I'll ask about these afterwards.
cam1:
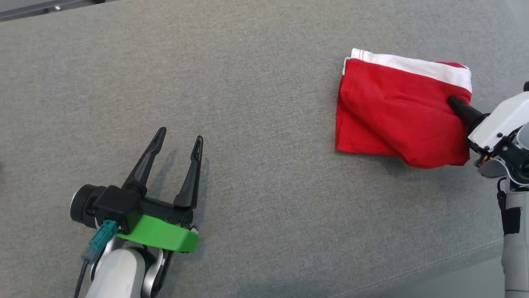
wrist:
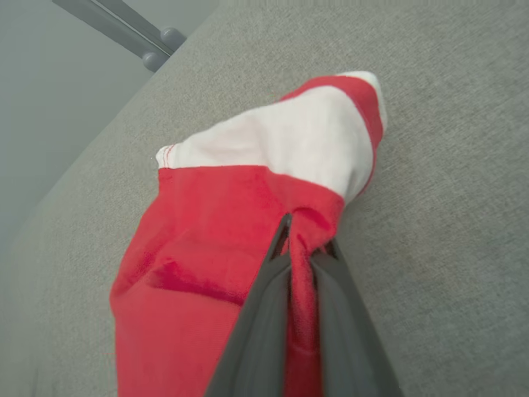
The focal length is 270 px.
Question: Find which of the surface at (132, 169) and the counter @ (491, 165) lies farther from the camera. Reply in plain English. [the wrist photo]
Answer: Between the surface at (132, 169) and the counter @ (491, 165), the one lying at greater depth is the surface at (132, 169).

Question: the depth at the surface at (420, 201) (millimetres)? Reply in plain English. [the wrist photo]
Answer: The surface at (420, 201) appears at a camera distance of 134 mm.

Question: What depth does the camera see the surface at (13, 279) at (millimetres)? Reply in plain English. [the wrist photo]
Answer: The scene depth at the surface at (13, 279) is 403 mm.

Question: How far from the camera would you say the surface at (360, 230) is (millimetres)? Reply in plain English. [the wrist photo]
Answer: The surface at (360, 230) is at a depth of 149 mm.

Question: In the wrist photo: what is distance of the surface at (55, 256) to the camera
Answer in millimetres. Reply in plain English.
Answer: Looking through the camera, the surface at (55, 256) is about 339 mm away.

